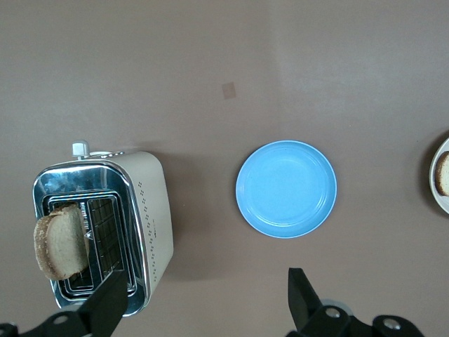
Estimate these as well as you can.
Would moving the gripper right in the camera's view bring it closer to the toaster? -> no
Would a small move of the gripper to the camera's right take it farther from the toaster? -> yes
